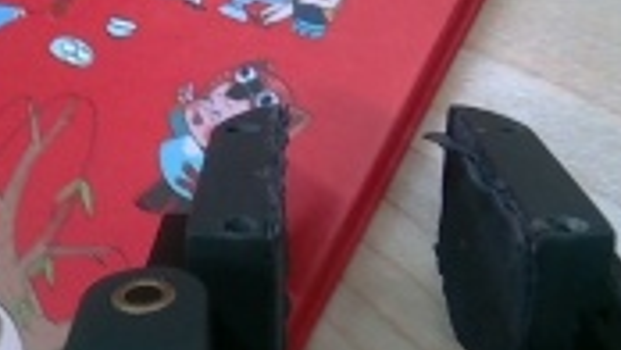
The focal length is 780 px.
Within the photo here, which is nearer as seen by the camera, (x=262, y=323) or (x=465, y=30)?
(x=262, y=323)

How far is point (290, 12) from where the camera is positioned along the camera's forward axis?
114mm

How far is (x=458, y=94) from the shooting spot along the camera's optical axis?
0.116 meters

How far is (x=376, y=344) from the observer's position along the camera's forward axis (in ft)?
0.377

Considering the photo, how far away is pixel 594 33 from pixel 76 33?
0.084 meters

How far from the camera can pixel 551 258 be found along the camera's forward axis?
7.1 cm

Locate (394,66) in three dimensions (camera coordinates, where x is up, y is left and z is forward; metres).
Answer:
(0.015, -0.011, 0.104)

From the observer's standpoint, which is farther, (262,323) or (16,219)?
(16,219)

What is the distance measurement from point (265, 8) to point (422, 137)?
31 mm

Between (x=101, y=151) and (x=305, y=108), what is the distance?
3.2 cm

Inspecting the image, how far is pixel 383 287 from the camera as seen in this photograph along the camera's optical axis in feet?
0.376

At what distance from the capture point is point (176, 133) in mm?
112

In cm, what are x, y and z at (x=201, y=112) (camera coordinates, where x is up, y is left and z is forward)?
(0.9, 1.6, 11.2)

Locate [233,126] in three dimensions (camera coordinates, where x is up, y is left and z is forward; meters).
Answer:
(0.006, 0.009, 0.092)

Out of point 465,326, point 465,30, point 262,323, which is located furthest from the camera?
point 465,30

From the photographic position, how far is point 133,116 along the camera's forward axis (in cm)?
11.6

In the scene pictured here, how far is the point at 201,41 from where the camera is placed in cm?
11.8

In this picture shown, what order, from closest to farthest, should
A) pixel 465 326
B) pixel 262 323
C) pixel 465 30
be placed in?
pixel 262 323 → pixel 465 326 → pixel 465 30

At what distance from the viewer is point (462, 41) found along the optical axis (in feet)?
0.378

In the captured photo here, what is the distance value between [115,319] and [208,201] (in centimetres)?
1.5

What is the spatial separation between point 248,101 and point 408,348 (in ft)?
0.139

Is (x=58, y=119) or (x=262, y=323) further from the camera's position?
(x=58, y=119)

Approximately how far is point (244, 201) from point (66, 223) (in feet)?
0.151
